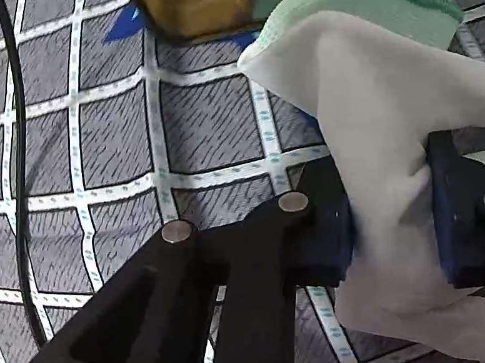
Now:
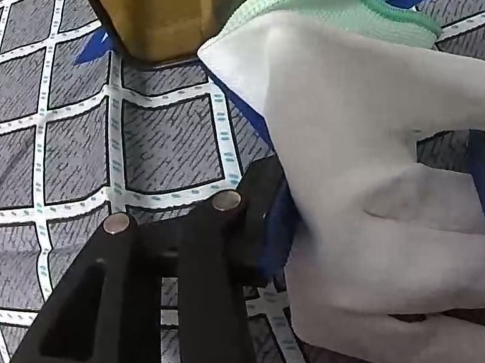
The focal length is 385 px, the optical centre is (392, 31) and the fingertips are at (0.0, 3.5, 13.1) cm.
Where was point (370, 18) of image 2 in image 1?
[406, 8]
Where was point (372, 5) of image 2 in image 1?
out of view
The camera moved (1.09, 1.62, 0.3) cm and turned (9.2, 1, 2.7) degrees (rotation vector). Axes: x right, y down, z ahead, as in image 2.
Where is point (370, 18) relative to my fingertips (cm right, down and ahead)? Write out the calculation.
Match in image 1: (406, 8)
Lens distortion: small
Corrected for the turn = (406, 8) rotated by (-9.2, -1, -2.7) degrees = (400, 69)
Parallax in y = 69 - 18 = 51 px
Pixels from centre = 69 - 31 = 38 px
Depth = (focal length * move down - pixels from centre * move ahead) / parallax = (385 * 1.62 - 38 * 0.3) / 51 = (623.7 - 11.4) / 51 = 612.3 / 51 = 12.0 cm
Right of the camera = (x - centre x) * depth / focal length = (370 - 392) * 12.0 / 385 = -0.7 cm
Down from the camera = (y - centre y) * depth / focal length = (18 - 31) * 12.0 / 385 = -0.4 cm
Offset = (right, down, depth) - fingertips = (-0.7, -0.4, 12.0) - (0.0, 3.5, 13.1) = (-0.7, -3.9, -1.1) cm
If I closed now, would that point be between the fingertips? no
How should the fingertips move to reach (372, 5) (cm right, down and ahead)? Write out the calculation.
Match in image 1: out of view, so can't triangulate
Depth by eye: about 11.9 cm
Right of the camera = (x - centre x) * depth / focal length = (372 - 392) * 11.9 / 385 = -0.6 cm
Down from the camera = (y - centre y) * depth / focal length = (5 - 31) * 11.9 / 385 = -0.8 cm
Offset = (right, down, depth) - fingertips = (-0.6, -0.8, 11.9) - (0.0, 3.5, 13.1) = (-0.6, -4.3, -1.2) cm
If I closed now, would that point be between the fingertips? no
